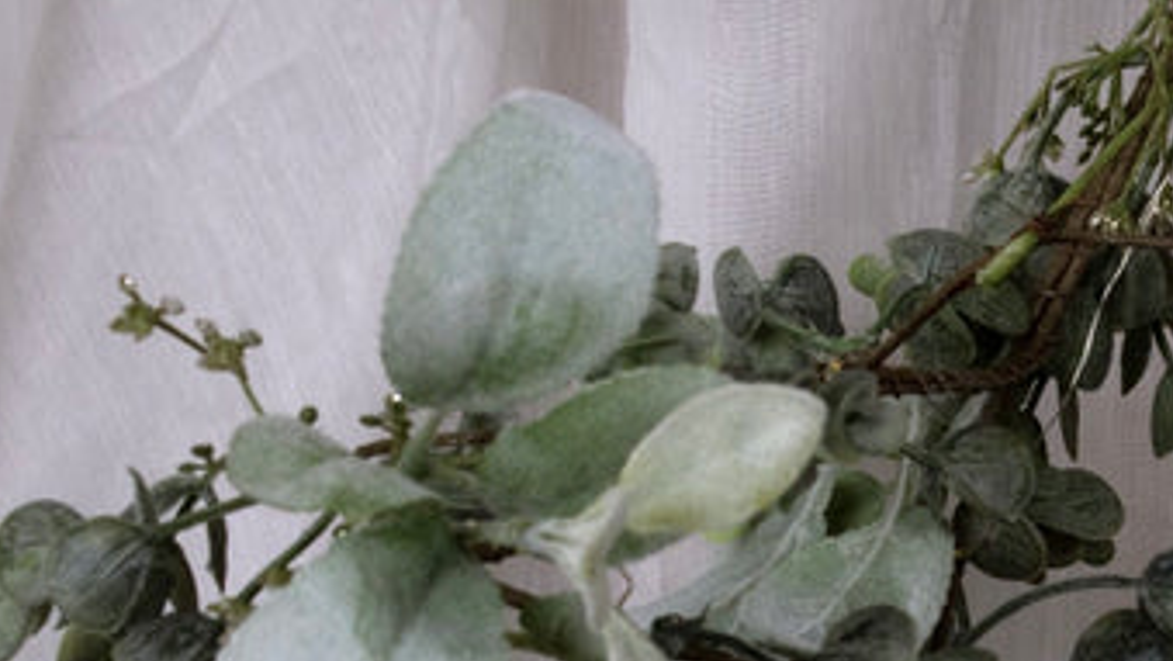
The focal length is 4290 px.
Comparing the point at (x=337, y=57) with the round green leaf near (x=520, y=261), the object at greater depth is the point at (x=337, y=57).
From the viewpoint of this photo, the point at (x=295, y=486) is 74.8 cm away.
From where the picture was taken, the point at (x=167, y=233) is about 105.5 cm away.
The range from the camera to the point at (x=544, y=302) is 76.3 cm.
